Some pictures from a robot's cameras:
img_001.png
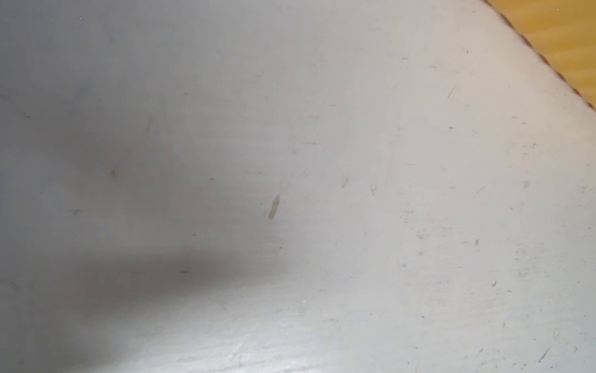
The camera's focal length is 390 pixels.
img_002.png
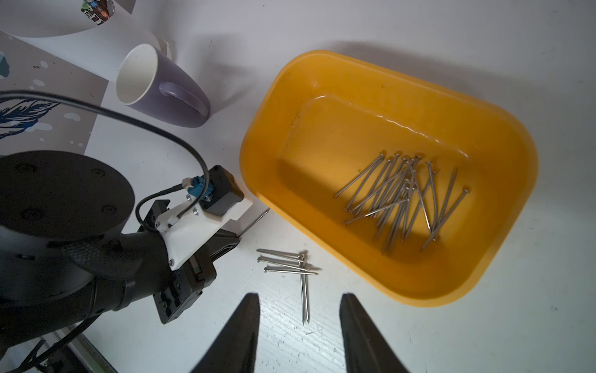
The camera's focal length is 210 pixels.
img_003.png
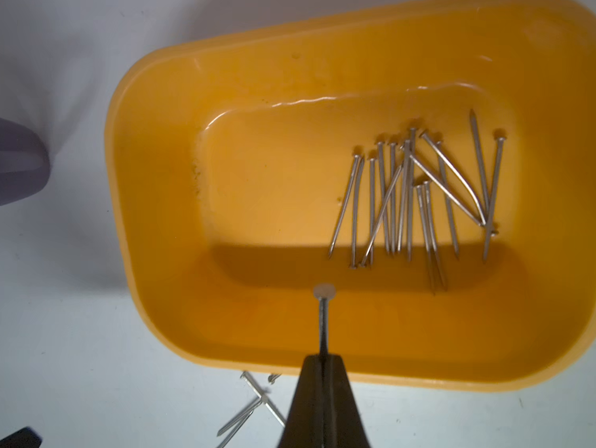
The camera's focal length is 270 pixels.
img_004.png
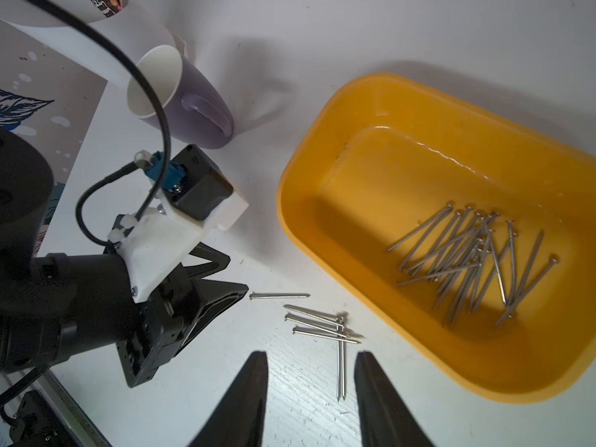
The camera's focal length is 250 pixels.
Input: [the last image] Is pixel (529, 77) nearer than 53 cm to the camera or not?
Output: yes
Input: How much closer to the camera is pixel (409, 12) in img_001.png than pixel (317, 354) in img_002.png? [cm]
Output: 8 cm
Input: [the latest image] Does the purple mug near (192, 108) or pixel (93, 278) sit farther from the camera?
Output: the purple mug near (192, 108)
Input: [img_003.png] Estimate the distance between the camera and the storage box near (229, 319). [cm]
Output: 19 cm
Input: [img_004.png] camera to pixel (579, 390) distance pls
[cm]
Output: 18 cm
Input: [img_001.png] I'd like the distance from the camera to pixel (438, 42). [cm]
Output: 17 cm
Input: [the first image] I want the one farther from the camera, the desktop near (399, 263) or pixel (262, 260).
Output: the desktop near (399, 263)
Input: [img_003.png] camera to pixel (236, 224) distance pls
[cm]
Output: 21 cm
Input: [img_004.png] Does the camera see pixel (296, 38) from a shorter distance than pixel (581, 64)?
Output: no
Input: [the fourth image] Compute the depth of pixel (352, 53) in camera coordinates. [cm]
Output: 30 cm
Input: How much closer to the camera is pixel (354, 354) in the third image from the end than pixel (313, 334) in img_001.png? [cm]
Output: 7 cm
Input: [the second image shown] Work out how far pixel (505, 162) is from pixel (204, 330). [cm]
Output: 39 cm
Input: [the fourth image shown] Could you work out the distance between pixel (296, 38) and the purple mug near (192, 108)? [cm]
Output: 18 cm
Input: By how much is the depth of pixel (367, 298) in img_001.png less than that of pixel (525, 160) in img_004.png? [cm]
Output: 3 cm
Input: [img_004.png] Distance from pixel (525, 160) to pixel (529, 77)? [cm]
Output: 11 cm
